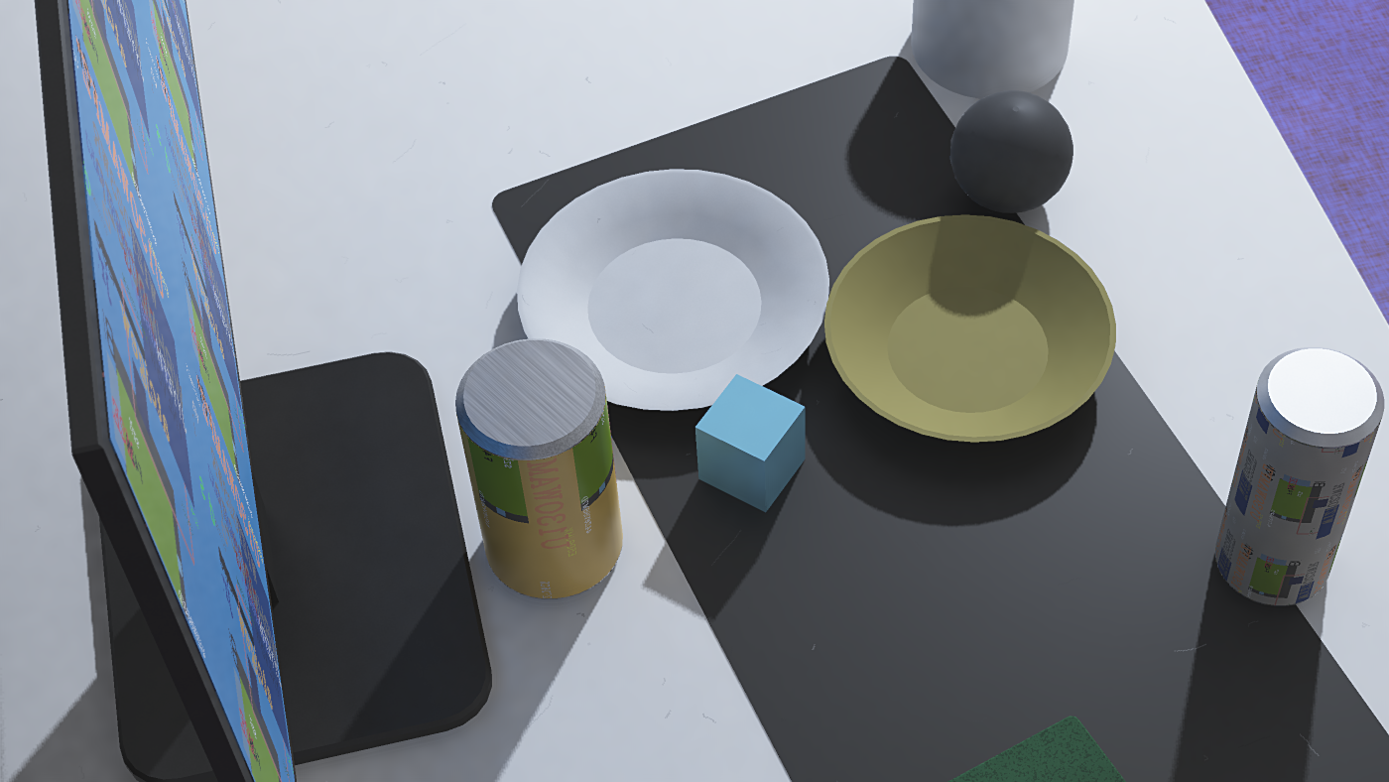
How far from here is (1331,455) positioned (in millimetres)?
954

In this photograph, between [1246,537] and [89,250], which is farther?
[1246,537]

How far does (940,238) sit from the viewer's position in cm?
117.4

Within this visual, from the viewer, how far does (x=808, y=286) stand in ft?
3.809

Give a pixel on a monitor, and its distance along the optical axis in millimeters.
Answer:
(189, 464), 747 millimeters

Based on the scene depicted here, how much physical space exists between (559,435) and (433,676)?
0.460 ft

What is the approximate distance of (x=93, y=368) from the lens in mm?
594

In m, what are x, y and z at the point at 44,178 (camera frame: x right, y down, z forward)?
(-0.357, -0.117, 1.252)

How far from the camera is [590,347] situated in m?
1.154

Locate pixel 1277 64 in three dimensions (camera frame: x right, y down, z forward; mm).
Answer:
(623, -349, 2435)

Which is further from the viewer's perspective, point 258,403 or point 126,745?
point 258,403

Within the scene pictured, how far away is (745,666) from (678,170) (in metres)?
0.293

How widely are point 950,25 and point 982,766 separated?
0.440m

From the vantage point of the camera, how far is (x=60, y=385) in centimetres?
116.4

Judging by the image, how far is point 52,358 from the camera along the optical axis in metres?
1.175

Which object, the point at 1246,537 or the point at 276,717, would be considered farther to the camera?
the point at 1246,537

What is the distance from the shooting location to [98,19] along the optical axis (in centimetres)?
75.9

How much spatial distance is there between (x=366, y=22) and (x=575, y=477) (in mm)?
425

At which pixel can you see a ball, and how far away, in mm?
(1011,152), 1158 mm
